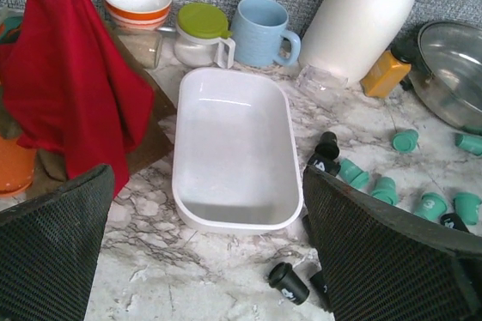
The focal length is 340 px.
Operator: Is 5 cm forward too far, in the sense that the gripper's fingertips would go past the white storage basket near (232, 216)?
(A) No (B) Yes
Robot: (A) No
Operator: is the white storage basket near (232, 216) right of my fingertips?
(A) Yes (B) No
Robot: (A) Yes
